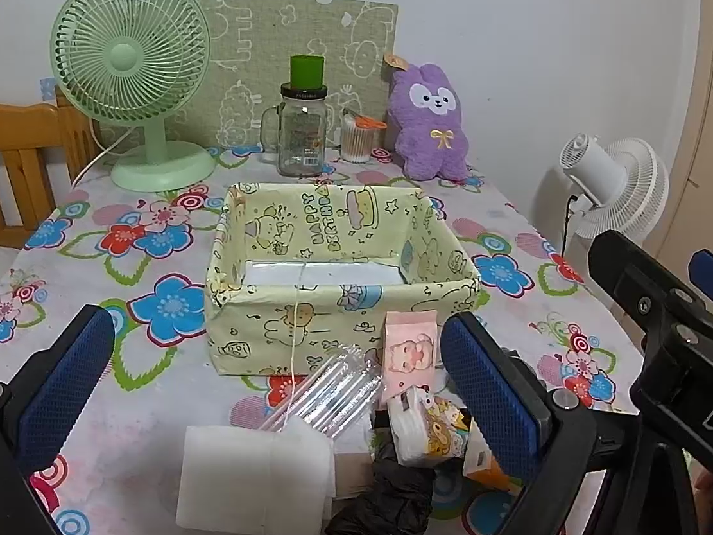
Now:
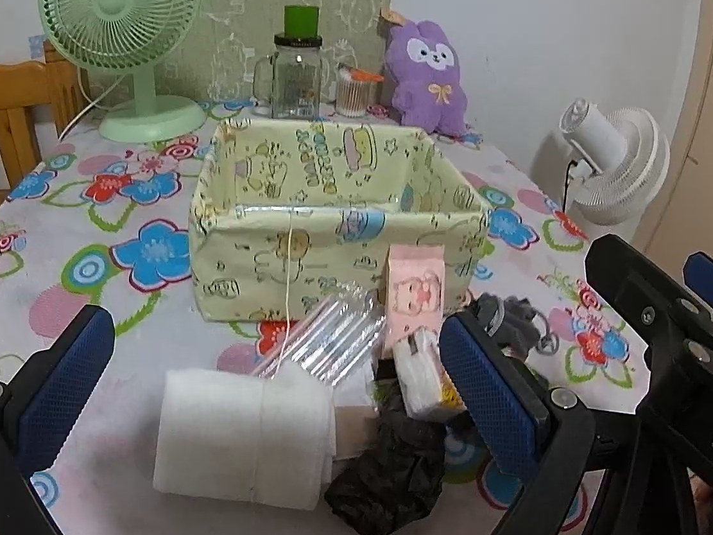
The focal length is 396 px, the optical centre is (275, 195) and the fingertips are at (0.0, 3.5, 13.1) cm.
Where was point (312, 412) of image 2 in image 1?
[314, 462]
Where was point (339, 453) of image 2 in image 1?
[339, 494]
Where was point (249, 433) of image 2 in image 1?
[260, 479]
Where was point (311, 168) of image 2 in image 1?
[316, 228]
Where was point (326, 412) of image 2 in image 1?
[327, 460]
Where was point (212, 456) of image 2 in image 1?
[228, 498]
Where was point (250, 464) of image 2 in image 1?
[261, 504]
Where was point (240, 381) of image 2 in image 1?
[252, 435]
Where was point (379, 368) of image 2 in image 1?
[376, 418]
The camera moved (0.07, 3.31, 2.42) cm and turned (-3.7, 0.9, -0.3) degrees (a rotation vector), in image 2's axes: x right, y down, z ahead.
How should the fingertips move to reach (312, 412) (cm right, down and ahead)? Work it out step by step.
Same point in image 1: (314, 462)
Lens distortion: too large to triangulate
Depth by eye ≈ 17.2 cm
Right of the camera ≈ 1.8 cm
Down from the camera ≈ 10.6 cm
Offset = (right, down, depth) - fingertips = (1.8, 10.6, 17.2) - (0.0, 3.5, 13.1) = (1.8, 7.1, 4.1) cm
If I closed now, would that point be between the fingertips? no
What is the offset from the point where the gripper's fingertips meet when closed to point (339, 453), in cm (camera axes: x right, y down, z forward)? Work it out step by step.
Same point in image 1: (339, 494)
Lens distortion: too large to triangulate
Depth by eye ≈ 18.6 cm
Right of the camera ≈ 3.6 cm
Down from the camera ≈ 14.5 cm
Offset = (right, down, depth) - fingertips = (3.6, 14.5, 18.6) - (0.0, 3.5, 13.1) = (3.6, 11.0, 5.5) cm
If I closed now, would that point be between the fingertips? no
